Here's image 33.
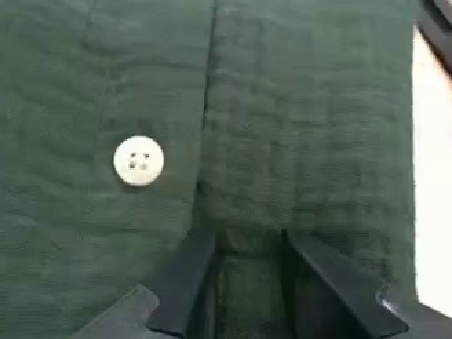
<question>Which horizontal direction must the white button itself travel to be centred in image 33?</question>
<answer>right</answer>
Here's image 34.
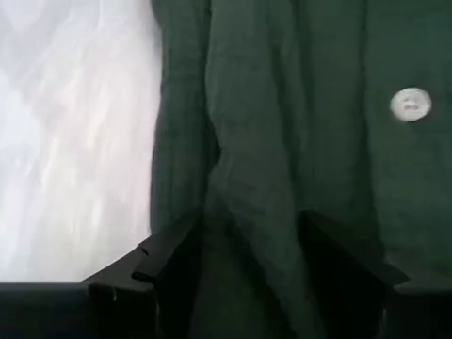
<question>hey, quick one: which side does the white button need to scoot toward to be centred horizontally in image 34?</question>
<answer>left</answer>
